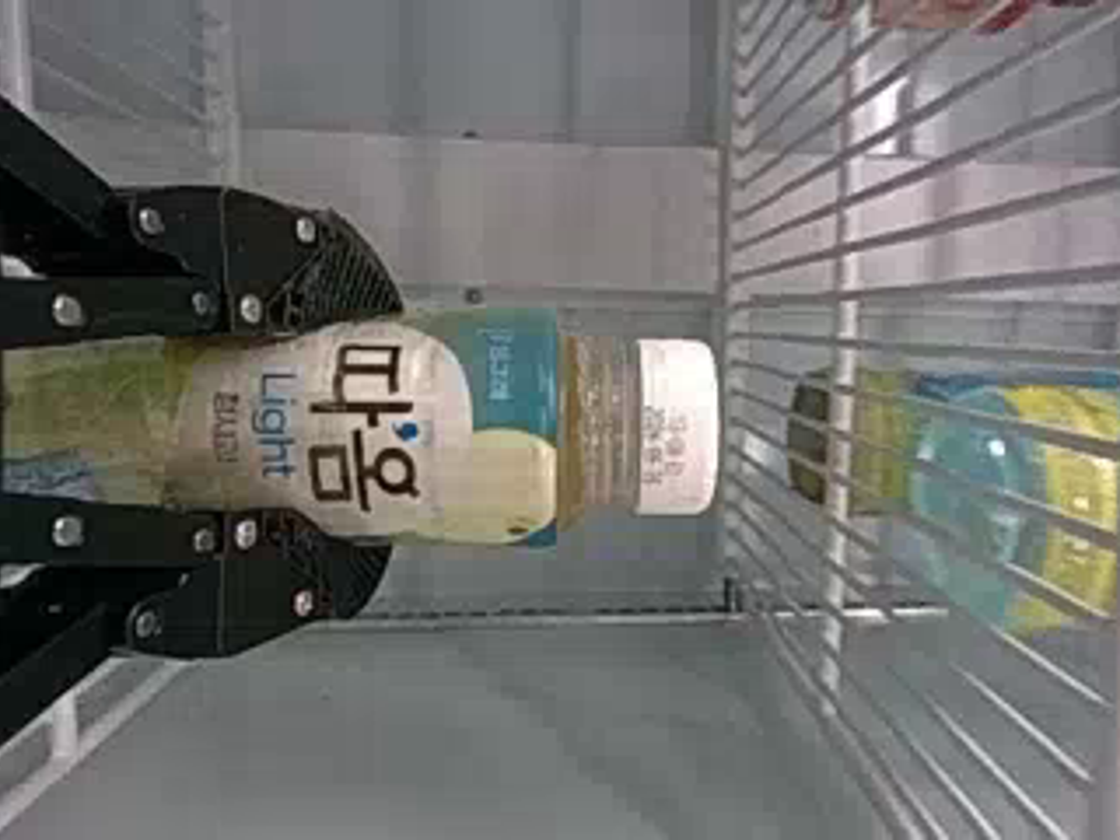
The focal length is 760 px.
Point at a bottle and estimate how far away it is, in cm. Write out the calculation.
Location: (449, 428)
Endpoints: (360, 323), (360, 540)
Size in pixels = 540 - 323 = 217 px
Physical size ≈ 4.5 cm
Distance from the camera = focal length × physical size / size in pixels = 760 × 4.5 / 217 = 15.8 cm
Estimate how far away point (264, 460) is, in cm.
14.8
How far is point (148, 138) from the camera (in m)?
0.400
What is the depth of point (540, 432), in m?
0.150
